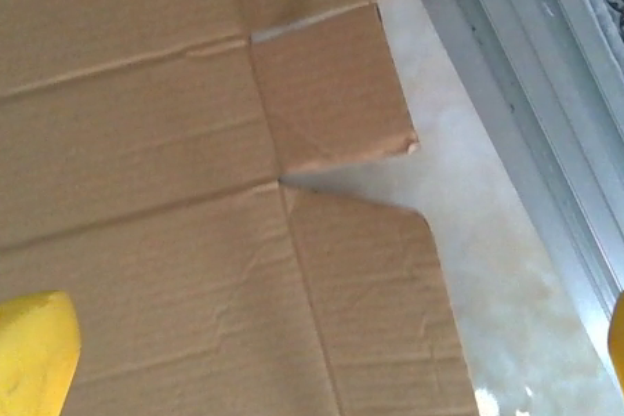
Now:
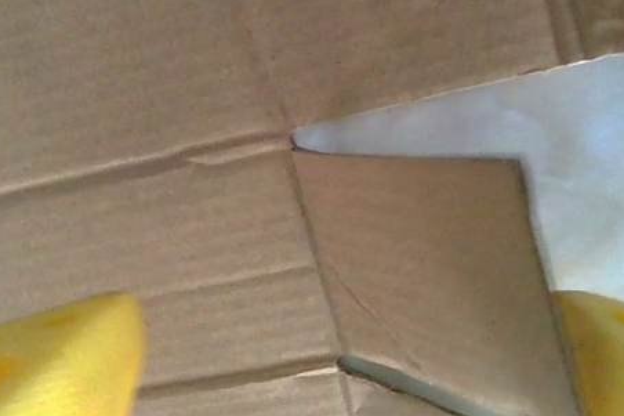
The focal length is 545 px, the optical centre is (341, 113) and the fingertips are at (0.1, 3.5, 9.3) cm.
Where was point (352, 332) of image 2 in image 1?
[288, 154]
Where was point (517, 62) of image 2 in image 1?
out of view
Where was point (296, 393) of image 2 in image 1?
[252, 203]
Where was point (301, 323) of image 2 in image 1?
[256, 155]
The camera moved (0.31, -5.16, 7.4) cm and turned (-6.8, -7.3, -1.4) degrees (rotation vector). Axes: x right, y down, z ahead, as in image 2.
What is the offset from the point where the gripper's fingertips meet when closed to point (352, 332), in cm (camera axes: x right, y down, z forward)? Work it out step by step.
In image 1: (288, 154)
Lens distortion: small
Without the rotation = (288, 154) rotated by (6.8, 7.3, 1.4) degrees = (358, 89)
Shift in y = 89 - 332 = -243 px
Pixels from centre = 89 - 113 = -24 px
Depth = (focal length * move down - pixels from centre * move ahead) / shift = (545 * (-5.16) - (-24) * 7.4) / (-243) = (-2812.2 - (-177.6)) / (-243) = -2634.6 / (-243) = 10.8 cm
Right of the camera = (x - centre x) * depth / focal length = (352 - 341) * 10.8 / 545 = 0.2 cm
Down from the camera = (y - centre y) * depth / focal length = (332 - 113) * 10.8 / 545 = 4.3 cm
From the fingertips = (right, down, depth) - fingertips = (0.2, 4.3, 10.8) - (0.1, 3.5, 9.3) = (0.1, 0.8, 1.5) cm
Between the fingers? maybe
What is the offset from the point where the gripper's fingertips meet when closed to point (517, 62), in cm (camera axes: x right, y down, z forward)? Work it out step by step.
In image 1: out of view, so can't triangulate
Estimated depth: about 10.0 cm
Right of the camera = (x - centre x) * depth / focal length = (517 - 341) * 10.0 / 545 = 3.2 cm
Down from the camera = (y - centre y) * depth / focal length = (62 - 113) * 10.0 / 545 = -0.9 cm
From the fingertips = (right, down, depth) - fingertips = (3.2, -0.9, 10.0) - (0.1, 3.5, 9.3) = (3.1, -4.4, 0.7) cm
Between the fingers? no
